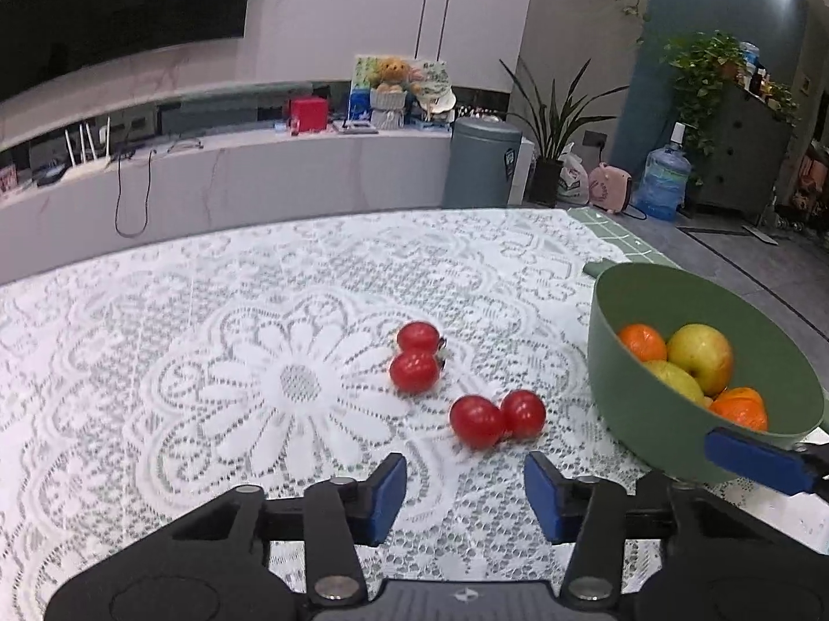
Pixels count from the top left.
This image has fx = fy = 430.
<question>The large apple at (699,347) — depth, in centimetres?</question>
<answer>31</answer>
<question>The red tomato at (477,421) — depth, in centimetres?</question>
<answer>26</answer>
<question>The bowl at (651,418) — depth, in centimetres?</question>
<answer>23</answer>
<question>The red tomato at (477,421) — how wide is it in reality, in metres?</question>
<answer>0.03</answer>
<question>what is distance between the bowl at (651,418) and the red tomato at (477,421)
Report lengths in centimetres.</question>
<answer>10</answer>
